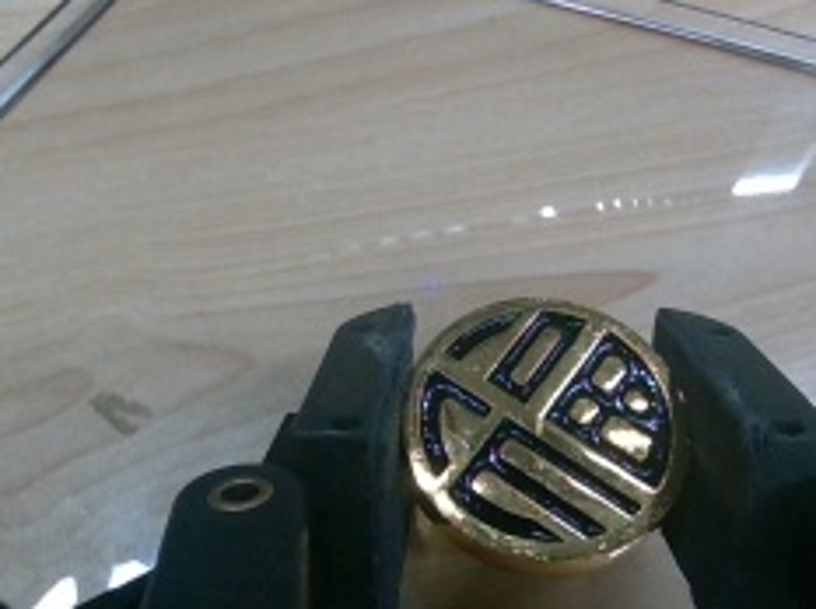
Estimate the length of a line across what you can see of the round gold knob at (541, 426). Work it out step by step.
Real size ~ 3.0 cm
Edges: (521, 303), (565, 569)
Apparent size = sqrt((565 - 521)**2 + (569 - 303)**2) = 270 px
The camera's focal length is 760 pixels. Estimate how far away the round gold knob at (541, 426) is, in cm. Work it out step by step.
Distance = focal length * real size / apparent size = 760 * 3.0 / 270 = 8.4 cm
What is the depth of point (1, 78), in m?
0.157
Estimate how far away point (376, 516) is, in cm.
7.5
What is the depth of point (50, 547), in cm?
10.9
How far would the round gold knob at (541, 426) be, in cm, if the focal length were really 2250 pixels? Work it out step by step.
Distance = focal length * real size / apparent size = 2250 * 3.0 / 270 = 25.0 cm
